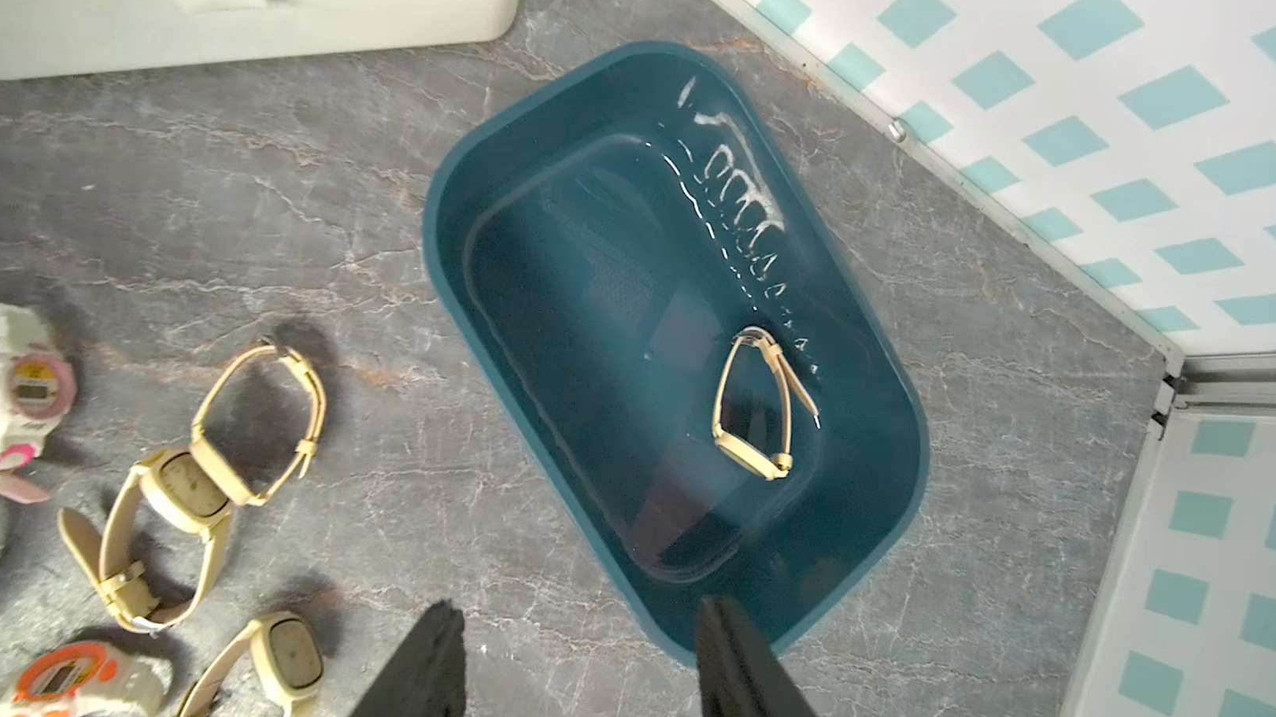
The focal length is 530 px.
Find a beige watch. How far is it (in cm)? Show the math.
Location: (770, 467)
Edge pixels: (731, 457), (787, 361)
Span in pixels = sqrt((787 - 731)**2 + (457 - 361)**2) = 111 px
Actual span ~ 5.9 cm
Depth = focal length * actual span / span in pixels = 530 * 5.9 / 111 = 28.2 cm
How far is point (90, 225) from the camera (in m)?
0.24
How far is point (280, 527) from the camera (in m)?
0.25
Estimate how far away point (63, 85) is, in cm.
24.3
